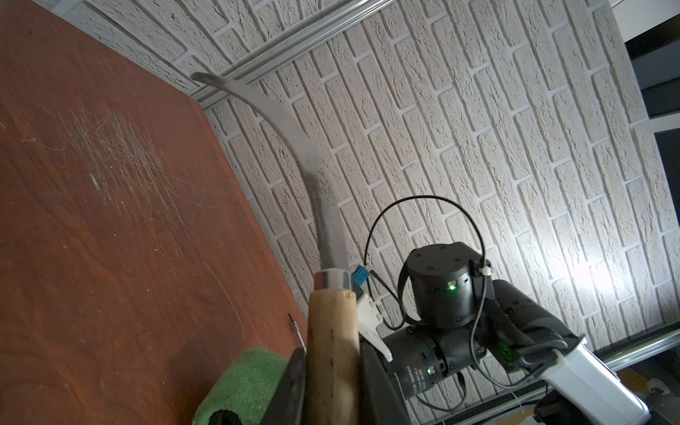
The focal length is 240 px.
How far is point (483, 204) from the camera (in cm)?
59.3
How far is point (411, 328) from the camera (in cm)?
25.9
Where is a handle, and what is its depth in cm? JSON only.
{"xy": [331, 328], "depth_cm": 8.0}
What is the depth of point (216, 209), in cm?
42.1
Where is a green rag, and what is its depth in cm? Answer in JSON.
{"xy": [242, 393], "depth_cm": 20.9}
